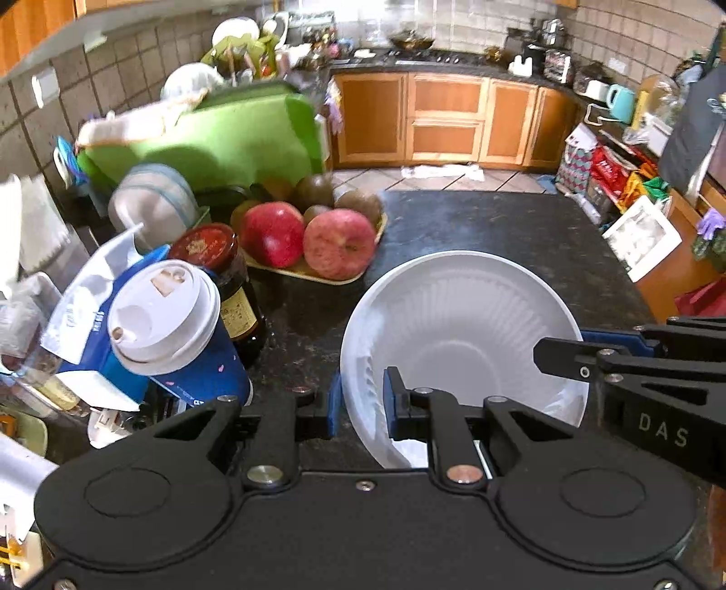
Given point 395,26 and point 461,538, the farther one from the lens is point 395,26.
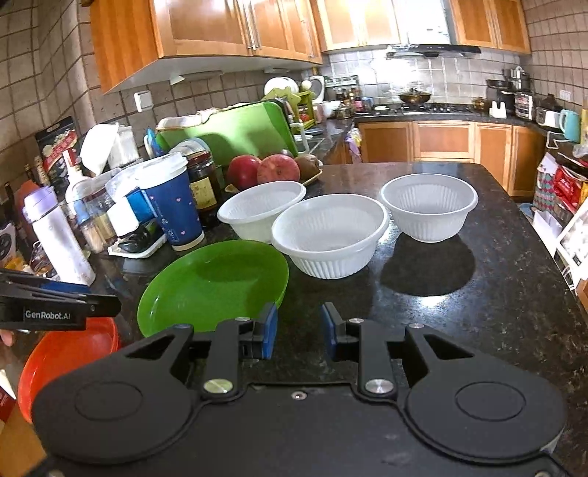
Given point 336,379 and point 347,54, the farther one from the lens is point 347,54.
